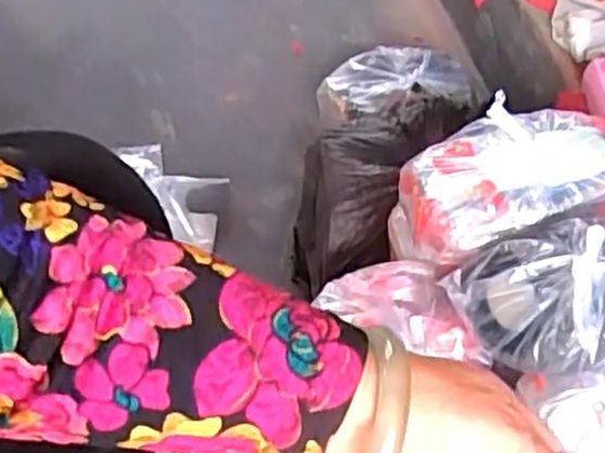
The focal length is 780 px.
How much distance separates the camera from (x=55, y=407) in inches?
12.43

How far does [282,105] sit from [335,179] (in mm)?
262

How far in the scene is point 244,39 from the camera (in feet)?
3.515

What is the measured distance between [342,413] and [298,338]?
34 millimetres

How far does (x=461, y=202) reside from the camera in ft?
1.983

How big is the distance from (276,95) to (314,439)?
0.751 meters

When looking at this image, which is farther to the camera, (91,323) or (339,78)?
(339,78)

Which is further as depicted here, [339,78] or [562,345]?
[339,78]

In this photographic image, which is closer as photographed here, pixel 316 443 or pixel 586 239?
pixel 316 443

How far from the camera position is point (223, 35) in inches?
42.13

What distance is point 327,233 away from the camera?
2.563 feet

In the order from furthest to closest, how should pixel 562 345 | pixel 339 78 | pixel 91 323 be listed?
pixel 339 78 → pixel 562 345 → pixel 91 323

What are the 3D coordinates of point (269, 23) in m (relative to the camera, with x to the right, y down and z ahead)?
(-0.044, -0.283, 1.082)

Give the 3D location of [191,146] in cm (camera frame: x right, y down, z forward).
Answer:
(-13.5, -10.2, 99.6)

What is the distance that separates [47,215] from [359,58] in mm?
634

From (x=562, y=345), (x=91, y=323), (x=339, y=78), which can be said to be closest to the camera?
(x=91, y=323)

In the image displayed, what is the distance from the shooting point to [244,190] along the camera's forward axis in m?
0.969

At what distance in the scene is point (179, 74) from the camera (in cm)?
104.1

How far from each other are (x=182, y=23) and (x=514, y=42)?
45.6cm

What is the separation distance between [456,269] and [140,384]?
355 millimetres

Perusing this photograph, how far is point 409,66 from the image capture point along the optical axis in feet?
2.983

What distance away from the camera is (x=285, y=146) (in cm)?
98.2

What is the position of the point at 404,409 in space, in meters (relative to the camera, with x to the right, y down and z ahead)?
(0.042, 0.073, 0.314)
